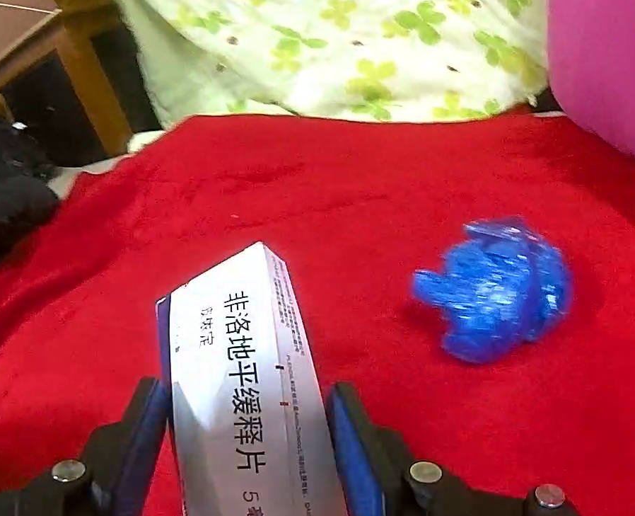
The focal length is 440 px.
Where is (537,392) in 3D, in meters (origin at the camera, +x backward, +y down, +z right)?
(-0.223, 0.075, 0.132)

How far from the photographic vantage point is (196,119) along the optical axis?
2.193 feet

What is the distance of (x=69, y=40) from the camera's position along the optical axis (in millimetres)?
781

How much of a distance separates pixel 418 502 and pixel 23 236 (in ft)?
2.49

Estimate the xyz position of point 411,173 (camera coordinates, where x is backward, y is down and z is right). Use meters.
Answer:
(-0.507, -0.100, 0.115)

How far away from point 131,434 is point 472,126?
2.046 feet

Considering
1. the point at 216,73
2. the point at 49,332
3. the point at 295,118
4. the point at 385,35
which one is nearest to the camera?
the point at 49,332

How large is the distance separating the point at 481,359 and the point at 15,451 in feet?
1.24

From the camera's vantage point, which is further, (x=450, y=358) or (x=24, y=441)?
(x=24, y=441)

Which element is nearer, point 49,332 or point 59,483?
point 59,483

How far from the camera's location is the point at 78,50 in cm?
80.4

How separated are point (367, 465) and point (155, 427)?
0.173ft

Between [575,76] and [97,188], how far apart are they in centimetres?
69.3

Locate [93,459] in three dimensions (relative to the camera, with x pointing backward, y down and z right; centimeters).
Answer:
(-7.5, 4.3, -4.6)

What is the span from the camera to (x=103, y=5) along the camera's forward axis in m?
0.85

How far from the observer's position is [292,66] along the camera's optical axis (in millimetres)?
764

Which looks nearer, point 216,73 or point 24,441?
point 24,441

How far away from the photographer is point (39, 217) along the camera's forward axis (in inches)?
25.87

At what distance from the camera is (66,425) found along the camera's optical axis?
0.999 feet

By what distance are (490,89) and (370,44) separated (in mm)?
243

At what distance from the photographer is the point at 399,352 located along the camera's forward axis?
0.942 ft

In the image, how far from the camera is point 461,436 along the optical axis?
0.715 ft

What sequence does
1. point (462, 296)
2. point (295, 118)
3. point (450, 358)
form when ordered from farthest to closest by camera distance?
1. point (295, 118)
2. point (450, 358)
3. point (462, 296)
